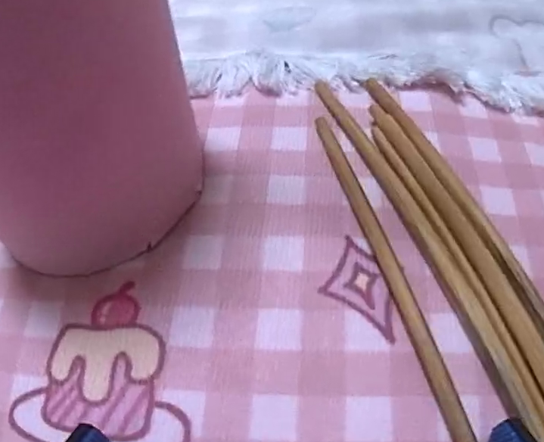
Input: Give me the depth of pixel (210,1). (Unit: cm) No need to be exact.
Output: Maybe 23 centimeters.
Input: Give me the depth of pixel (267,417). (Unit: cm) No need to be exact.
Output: Maybe 11 centimeters.
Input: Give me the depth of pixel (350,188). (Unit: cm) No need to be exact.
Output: Maybe 15 centimeters.
